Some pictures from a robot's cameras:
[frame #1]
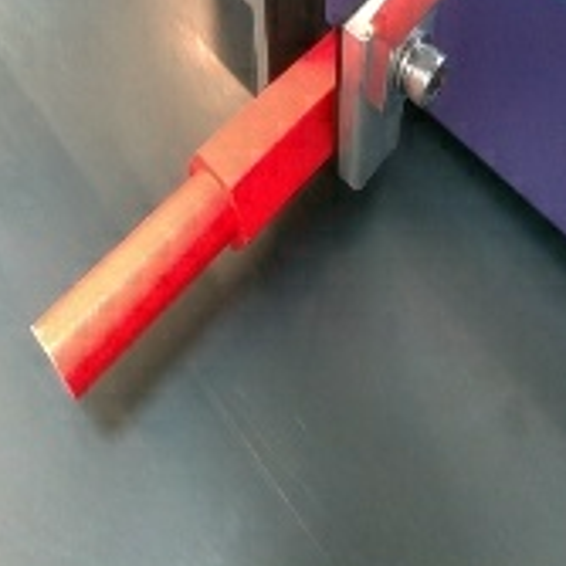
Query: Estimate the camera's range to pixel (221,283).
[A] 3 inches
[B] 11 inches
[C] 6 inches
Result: [C]
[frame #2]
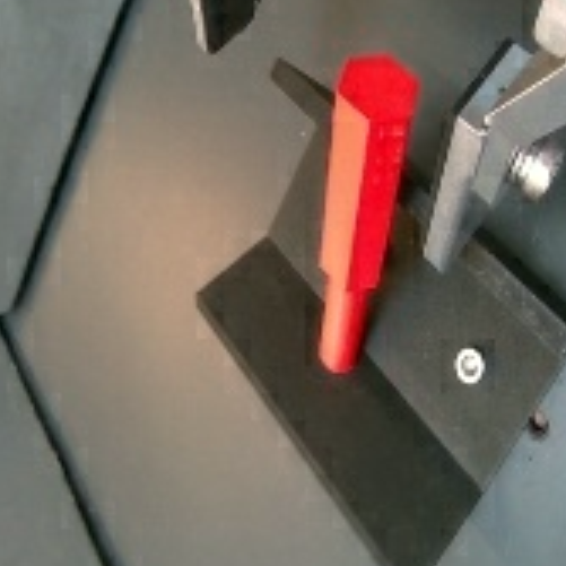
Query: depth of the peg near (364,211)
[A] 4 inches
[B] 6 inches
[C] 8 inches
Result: [B]
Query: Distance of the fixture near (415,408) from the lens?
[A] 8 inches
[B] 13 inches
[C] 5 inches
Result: [A]
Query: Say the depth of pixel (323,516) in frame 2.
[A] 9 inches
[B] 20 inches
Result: [A]
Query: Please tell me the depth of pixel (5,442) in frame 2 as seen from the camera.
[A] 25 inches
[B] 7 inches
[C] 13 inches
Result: [C]
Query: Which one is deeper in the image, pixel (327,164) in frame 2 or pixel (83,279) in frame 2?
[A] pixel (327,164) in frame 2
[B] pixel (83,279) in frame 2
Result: [B]
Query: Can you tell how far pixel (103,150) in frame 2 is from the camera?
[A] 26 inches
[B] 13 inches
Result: [B]
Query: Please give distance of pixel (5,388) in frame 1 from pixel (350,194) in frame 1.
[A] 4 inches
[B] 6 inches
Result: [A]
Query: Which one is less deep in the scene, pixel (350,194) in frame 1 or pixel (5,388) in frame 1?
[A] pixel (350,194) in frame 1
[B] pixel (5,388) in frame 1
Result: [B]
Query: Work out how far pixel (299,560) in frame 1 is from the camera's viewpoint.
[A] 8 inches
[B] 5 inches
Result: [B]
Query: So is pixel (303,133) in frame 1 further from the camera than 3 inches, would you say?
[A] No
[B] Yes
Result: [B]
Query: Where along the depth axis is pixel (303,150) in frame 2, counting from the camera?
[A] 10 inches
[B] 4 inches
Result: [A]
